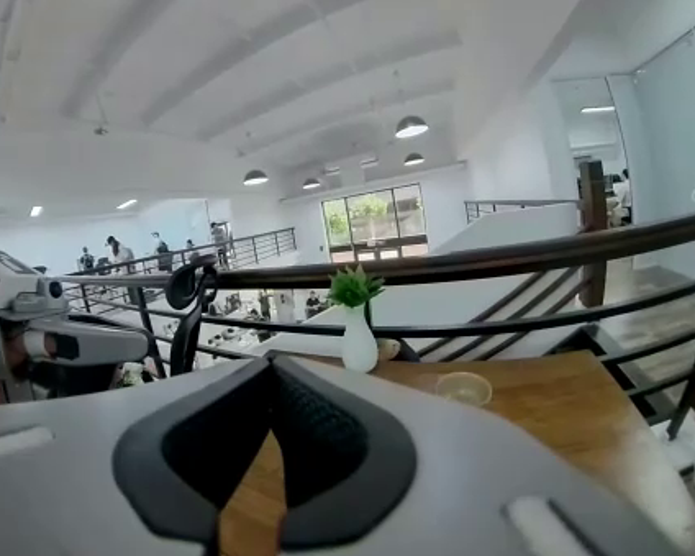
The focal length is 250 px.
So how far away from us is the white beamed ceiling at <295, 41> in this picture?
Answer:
8.5 feet.
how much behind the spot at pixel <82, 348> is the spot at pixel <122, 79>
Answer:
5.6 feet.
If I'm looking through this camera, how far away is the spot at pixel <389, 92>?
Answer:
14.9 feet.
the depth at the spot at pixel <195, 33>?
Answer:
5.8 feet.
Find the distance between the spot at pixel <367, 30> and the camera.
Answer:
8.8 feet.
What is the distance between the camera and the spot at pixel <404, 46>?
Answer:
10.5 feet.
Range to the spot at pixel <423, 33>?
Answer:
9.5 feet.
